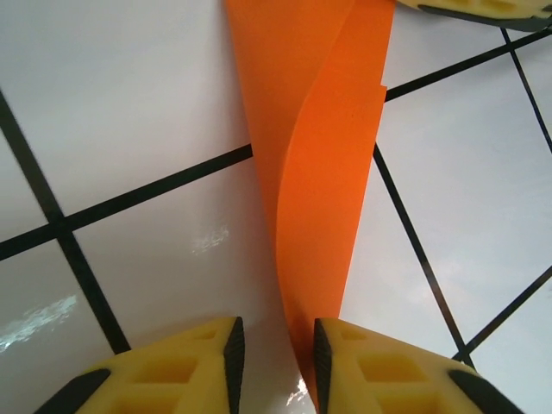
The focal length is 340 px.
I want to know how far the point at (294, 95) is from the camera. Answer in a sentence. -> That's 4.1 inches.
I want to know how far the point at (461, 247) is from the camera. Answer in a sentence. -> That's 5.3 inches.
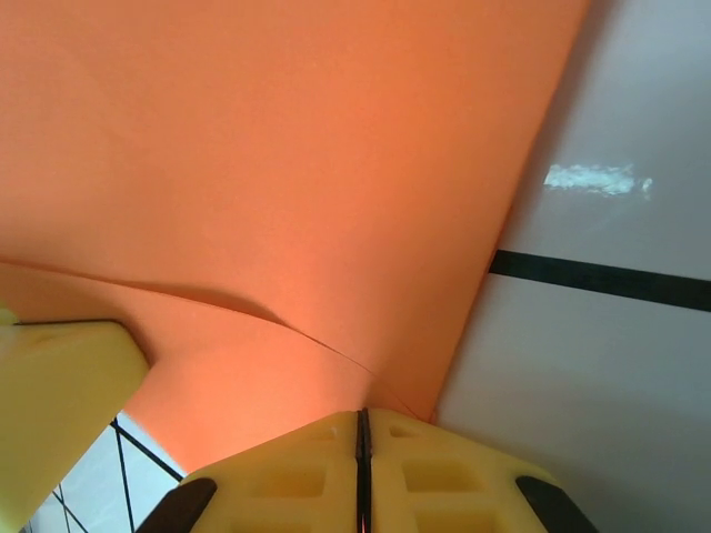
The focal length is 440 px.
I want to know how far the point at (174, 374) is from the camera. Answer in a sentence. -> That's 4.3 inches.
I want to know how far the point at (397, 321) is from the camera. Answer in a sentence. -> That's 3.2 inches.
